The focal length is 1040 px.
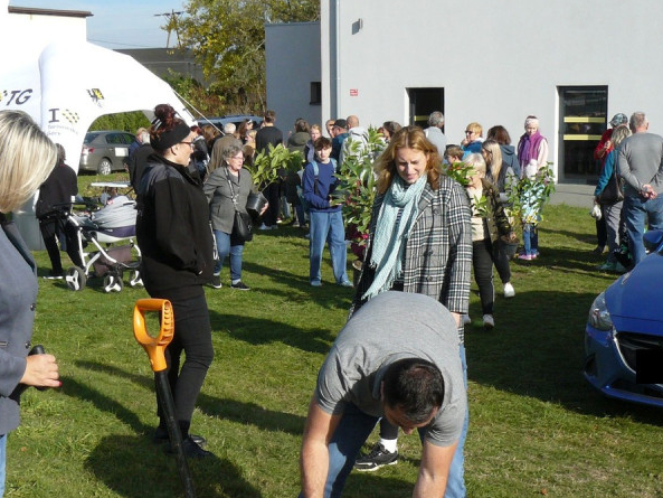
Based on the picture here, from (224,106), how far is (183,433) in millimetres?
43574

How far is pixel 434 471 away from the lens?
13.5 ft

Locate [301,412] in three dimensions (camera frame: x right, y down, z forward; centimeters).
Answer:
(-23, 124, 789)

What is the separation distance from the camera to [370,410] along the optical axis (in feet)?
14.0

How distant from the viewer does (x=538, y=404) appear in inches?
327

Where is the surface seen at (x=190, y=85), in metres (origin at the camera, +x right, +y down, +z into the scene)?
(-6.37, -7.35, 47.23)

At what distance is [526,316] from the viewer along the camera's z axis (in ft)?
38.2

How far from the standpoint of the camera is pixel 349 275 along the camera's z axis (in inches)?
559

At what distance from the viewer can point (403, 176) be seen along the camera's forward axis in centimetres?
595

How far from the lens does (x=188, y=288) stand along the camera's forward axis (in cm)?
645

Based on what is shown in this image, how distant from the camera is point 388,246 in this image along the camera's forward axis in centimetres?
596

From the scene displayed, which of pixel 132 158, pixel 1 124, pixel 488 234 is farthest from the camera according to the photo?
pixel 132 158

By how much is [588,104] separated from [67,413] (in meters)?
18.0

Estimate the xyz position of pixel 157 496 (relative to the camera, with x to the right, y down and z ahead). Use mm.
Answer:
(-995, 1413, 5848)

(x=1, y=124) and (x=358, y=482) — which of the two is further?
(x=358, y=482)

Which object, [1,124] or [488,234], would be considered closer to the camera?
[1,124]

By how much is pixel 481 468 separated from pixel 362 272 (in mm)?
1528

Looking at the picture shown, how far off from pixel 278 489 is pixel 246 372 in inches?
122

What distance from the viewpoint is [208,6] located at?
48.3 meters

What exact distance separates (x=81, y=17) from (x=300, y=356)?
50087 mm

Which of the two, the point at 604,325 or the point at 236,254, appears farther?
the point at 236,254

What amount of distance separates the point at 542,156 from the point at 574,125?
726 cm

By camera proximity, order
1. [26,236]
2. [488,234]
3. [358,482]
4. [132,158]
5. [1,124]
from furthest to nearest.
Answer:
[26,236]
[132,158]
[488,234]
[358,482]
[1,124]
